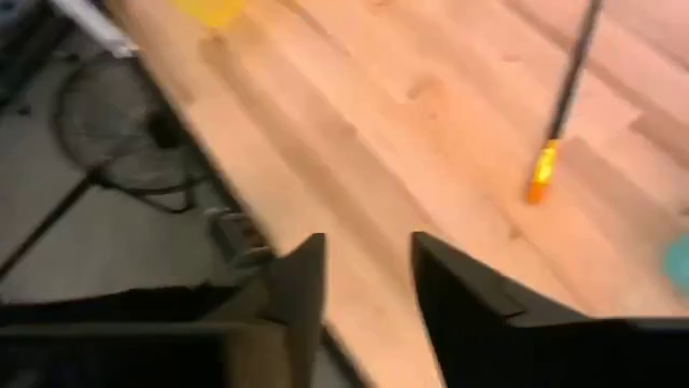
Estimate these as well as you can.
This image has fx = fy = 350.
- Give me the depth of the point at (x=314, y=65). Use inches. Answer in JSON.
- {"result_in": 14.6}
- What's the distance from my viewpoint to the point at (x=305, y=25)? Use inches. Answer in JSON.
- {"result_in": 15.0}
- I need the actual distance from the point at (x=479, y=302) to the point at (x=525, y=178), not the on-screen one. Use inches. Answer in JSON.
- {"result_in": 10.4}
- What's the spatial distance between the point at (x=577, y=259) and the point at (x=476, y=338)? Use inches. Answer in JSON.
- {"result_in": 10.3}
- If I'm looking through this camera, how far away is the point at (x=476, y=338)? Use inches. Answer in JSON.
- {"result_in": 2.8}
